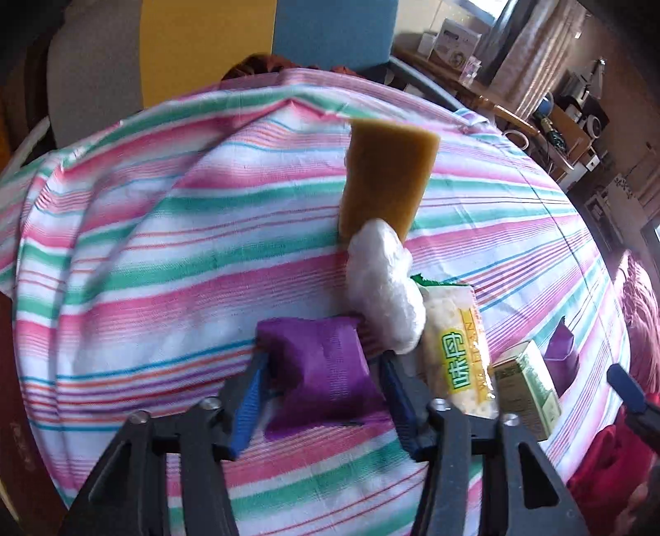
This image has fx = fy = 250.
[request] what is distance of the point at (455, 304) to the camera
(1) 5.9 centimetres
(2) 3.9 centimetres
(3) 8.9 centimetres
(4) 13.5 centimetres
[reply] 4
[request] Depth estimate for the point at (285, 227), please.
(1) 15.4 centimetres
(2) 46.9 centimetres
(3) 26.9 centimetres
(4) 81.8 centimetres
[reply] 1
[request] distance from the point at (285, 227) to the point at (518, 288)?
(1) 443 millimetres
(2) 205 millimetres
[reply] 2
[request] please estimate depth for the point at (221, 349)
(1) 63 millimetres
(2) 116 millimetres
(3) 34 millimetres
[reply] 2
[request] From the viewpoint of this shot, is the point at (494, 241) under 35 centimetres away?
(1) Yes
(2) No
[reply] 1
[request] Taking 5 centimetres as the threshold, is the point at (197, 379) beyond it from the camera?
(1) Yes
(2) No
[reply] 1
